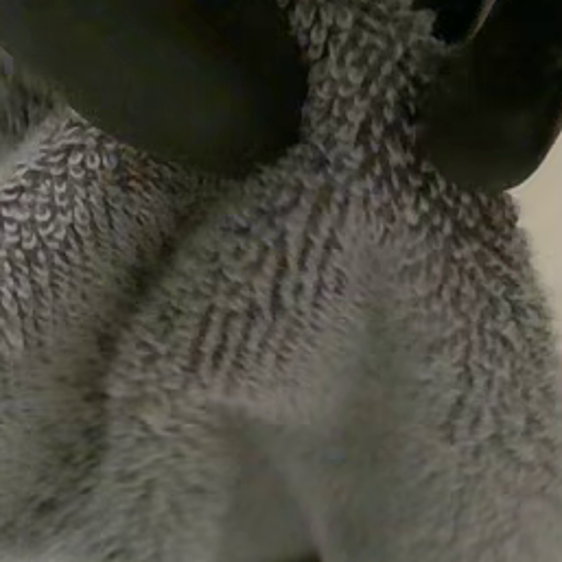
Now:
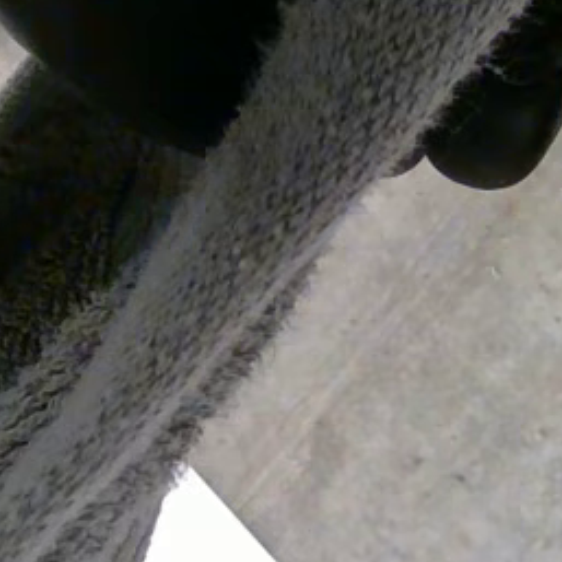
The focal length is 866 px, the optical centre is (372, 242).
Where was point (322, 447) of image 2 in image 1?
out of view
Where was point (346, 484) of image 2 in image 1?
out of view
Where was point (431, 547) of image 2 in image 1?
out of view
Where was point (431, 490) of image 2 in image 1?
out of view
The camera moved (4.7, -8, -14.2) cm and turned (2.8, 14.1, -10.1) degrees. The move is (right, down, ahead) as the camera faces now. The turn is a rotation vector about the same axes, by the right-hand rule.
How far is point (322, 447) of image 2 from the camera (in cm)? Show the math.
Match in image 1: out of view, so can't triangulate
Estimated depth ≈ 75.1 cm
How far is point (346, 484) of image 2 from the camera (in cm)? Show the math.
Match in image 1: out of view, so can't triangulate
Estimated depth ≈ 73.9 cm
